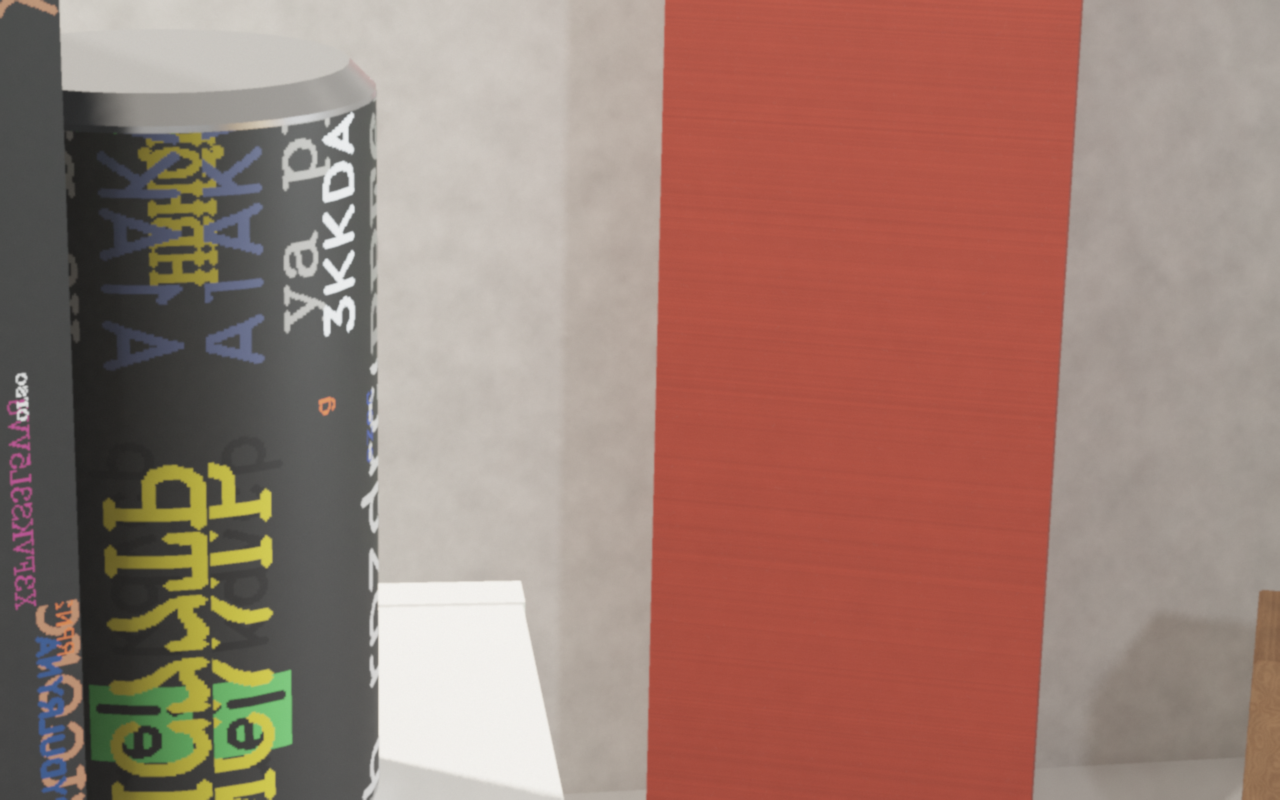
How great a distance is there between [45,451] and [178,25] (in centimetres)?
300.9

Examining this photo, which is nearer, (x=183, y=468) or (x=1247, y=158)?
(x=183, y=468)

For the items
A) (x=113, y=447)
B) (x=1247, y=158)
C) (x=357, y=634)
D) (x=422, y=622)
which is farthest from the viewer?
(x=1247, y=158)

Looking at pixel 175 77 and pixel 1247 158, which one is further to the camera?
pixel 1247 158

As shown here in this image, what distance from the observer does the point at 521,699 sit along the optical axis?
521 millimetres

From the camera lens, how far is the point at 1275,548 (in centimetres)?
376.2

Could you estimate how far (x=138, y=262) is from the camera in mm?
415

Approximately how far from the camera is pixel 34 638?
0.389 m

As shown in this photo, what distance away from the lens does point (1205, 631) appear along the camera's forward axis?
3.778 m

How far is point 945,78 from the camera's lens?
2.997m

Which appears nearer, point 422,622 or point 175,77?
point 175,77

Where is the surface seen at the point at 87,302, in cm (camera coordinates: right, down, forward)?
(-7.9, -1.4, 41.7)

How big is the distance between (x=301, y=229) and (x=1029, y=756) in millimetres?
2821

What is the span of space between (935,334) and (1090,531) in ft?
2.387

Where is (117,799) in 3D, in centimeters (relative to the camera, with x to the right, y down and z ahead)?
(-7.8, 6.0, 43.8)

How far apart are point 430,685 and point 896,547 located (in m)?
2.639

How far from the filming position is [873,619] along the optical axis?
124.90 inches

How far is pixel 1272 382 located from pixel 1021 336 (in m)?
0.761

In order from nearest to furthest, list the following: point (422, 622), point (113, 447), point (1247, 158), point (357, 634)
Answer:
1. point (113, 447)
2. point (357, 634)
3. point (422, 622)
4. point (1247, 158)

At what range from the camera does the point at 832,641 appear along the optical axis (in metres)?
3.190

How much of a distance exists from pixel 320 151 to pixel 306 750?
9.3 cm

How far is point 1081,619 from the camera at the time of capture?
3741 millimetres

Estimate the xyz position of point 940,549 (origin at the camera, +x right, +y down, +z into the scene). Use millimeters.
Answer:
(323, 160, 3134)
